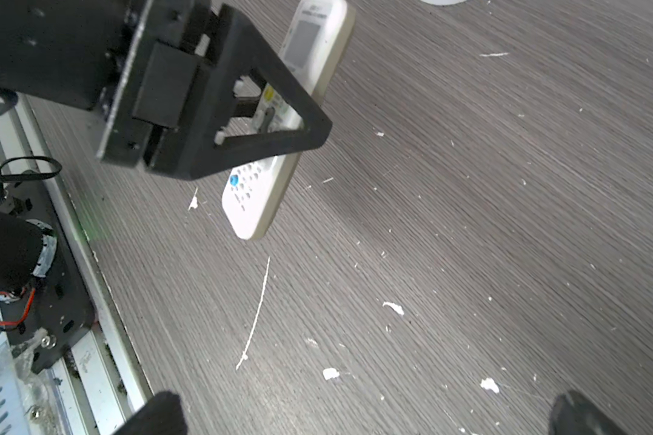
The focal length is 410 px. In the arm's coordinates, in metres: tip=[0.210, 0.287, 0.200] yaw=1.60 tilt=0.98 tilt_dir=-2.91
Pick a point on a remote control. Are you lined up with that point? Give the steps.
Remote control: at (317, 31)
Where the gripper would land, going straight down: (450, 408)
Gap right in the picture ~ -0.036 m
Gap up in the picture ~ 0.162 m
Picture right, in the arm's axes = (cos(yaw), sin(yaw)) = (cos(1.60), sin(1.60)) = (-0.029, 1.000)
Picture up, in the arm's axes = (-sin(yaw), cos(yaw)) = (-1.000, -0.029)
Move = gap right * picture right + gap up * picture up = -0.036 * (-0.029, 1.000) + 0.162 * (-1.000, -0.029) = (-0.161, -0.041) m
New position = tip + move = (0.210, 0.287) + (-0.161, -0.041) = (0.049, 0.246) m
Distance to move = sqrt((-0.161)**2 + (-0.041)**2) = 0.166 m
Lined up (within 0.02 m)? 0.166 >= 0.02, so no
